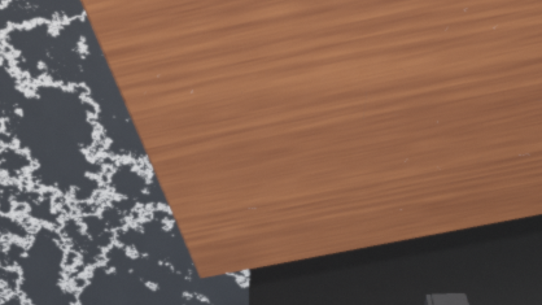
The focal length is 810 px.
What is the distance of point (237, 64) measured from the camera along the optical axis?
1.541 feet

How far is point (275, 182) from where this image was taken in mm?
525

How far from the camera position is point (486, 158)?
51.5cm

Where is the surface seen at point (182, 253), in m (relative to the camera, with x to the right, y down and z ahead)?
(-0.171, 0.195, 1.569)

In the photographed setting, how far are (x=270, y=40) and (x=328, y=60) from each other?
3.6cm

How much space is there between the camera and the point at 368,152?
0.51m

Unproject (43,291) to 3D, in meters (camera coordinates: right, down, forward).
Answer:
(-0.452, 0.275, 1.628)

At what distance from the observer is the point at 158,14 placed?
0.45m

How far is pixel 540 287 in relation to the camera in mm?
708

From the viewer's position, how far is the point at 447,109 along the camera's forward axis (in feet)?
1.61

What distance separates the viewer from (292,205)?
537 millimetres

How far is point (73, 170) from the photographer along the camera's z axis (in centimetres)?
144.1

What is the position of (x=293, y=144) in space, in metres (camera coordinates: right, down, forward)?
(0.014, -0.005, 0.506)
